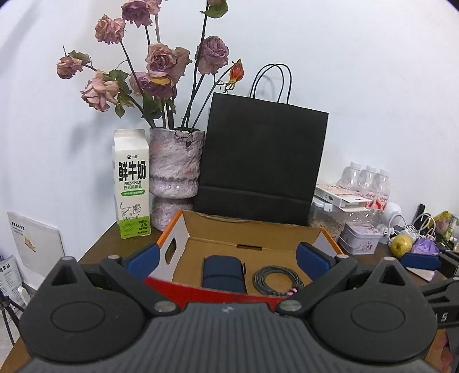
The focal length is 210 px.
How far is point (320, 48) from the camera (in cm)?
45.1
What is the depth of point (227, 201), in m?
0.467
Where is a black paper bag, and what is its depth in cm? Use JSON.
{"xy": [261, 163], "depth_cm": 44.5}
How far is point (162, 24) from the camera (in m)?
0.435
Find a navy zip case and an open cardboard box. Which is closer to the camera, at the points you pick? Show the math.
Navy zip case: pixel (224, 273), depth ≈ 33.8 cm
Open cardboard box: pixel (252, 233), depth ≈ 46.7 cm
Compare the depths: 33.8 < 46.7
Closer to the camera: navy zip case
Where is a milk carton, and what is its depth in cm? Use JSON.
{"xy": [132, 186], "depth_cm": 41.0}
